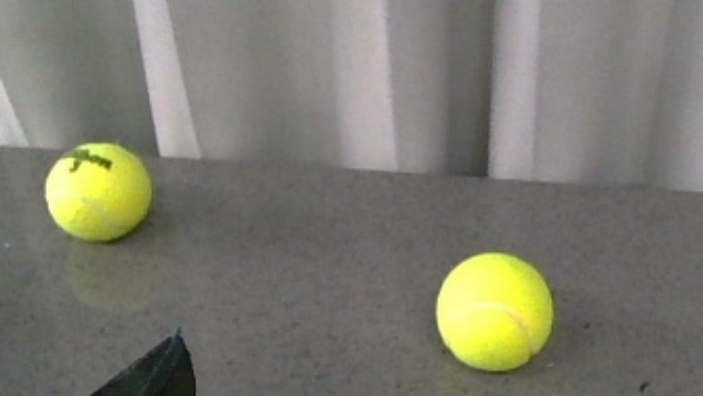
Is the yellow ball near (x=495, y=310) at a distance of less than 260 millimeters from the tips of the gripper fingers? True or false? false
